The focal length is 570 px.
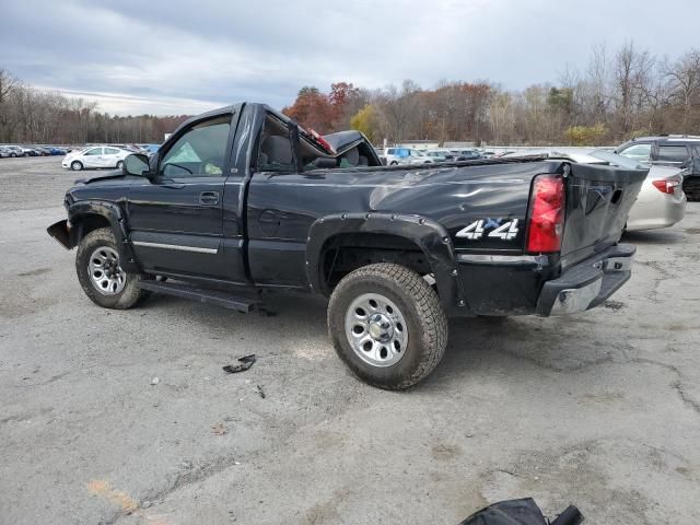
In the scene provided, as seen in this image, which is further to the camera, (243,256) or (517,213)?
(243,256)

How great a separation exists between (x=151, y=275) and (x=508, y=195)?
3.62 metres

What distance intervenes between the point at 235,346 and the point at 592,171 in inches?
119

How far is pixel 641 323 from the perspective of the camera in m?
5.28

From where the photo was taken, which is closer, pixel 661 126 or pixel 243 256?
pixel 243 256

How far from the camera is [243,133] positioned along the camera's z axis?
4.62 m

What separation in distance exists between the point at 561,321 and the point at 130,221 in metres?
4.13

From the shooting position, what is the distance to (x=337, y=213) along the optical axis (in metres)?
3.88

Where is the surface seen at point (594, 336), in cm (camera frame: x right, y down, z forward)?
(212, 64, 492)

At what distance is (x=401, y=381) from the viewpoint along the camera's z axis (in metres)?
3.72

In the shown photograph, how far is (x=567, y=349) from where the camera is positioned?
4629 millimetres

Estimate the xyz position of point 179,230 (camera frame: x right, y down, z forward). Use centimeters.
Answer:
(-145, -27, 483)

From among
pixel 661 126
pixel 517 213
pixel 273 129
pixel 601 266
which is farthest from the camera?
pixel 661 126

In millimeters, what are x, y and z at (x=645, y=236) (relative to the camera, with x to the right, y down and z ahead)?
(5336, -464, 10234)

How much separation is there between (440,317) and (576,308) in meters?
0.81

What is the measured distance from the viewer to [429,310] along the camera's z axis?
3.58 meters

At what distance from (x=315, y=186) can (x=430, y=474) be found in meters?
2.09

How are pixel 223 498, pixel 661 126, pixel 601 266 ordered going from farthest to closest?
1. pixel 661 126
2. pixel 601 266
3. pixel 223 498

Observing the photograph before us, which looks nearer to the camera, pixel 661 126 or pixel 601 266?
pixel 601 266

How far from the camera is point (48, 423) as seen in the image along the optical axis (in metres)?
3.41

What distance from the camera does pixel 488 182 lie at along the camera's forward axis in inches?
131

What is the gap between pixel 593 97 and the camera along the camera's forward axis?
4875 cm

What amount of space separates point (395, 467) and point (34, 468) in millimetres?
1873
